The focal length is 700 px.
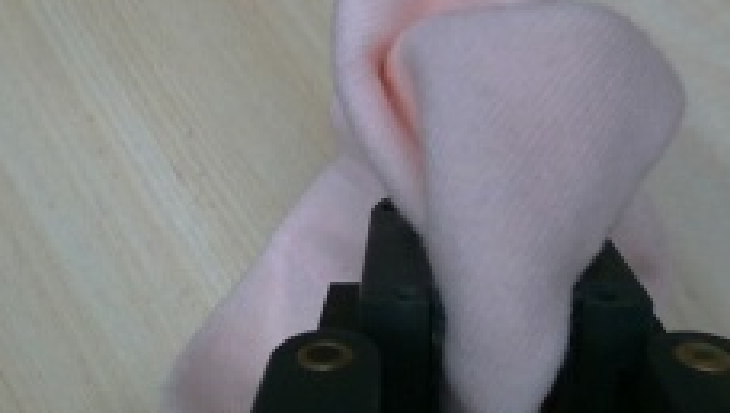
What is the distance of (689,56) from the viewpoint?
160 millimetres

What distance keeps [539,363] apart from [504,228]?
0.016m

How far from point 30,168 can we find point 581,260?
0.519ft

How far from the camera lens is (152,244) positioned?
18.0 cm

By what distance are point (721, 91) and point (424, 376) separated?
12.0 cm

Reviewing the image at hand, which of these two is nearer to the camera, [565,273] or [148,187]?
[565,273]

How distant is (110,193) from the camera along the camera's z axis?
7.26 inches

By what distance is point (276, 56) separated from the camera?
181 millimetres

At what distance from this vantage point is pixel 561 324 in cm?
7.6

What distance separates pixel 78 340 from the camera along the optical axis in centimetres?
18.0

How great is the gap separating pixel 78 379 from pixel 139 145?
6.1 centimetres

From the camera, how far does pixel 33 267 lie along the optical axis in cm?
18.5

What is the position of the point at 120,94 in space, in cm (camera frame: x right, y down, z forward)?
(-6.4, -3.0, 18.8)

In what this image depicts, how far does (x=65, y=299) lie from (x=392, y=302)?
13.3cm

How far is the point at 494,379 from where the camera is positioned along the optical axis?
76 mm

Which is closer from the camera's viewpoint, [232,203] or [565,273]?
[565,273]

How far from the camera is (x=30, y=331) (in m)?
0.183

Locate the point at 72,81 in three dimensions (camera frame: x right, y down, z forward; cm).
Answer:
(-7.8, -3.3, 19.2)

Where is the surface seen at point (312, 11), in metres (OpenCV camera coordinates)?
(-0.013, -0.050, 0.181)

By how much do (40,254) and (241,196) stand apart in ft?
0.183
